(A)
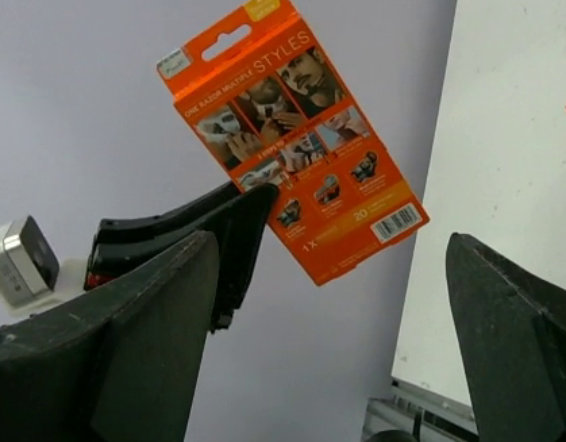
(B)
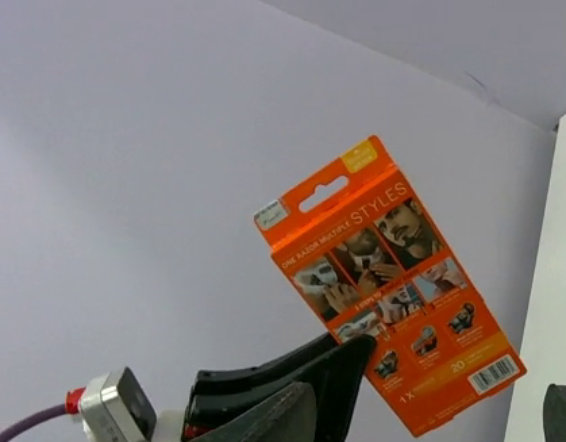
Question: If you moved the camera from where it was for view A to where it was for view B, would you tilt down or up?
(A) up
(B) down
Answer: A

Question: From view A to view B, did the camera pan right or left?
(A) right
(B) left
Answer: B

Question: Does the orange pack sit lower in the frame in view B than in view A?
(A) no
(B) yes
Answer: B

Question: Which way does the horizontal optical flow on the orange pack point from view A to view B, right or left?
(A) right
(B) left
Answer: A

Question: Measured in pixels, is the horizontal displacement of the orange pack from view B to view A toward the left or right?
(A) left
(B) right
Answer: A

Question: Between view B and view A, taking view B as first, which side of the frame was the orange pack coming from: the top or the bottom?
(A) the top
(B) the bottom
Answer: B

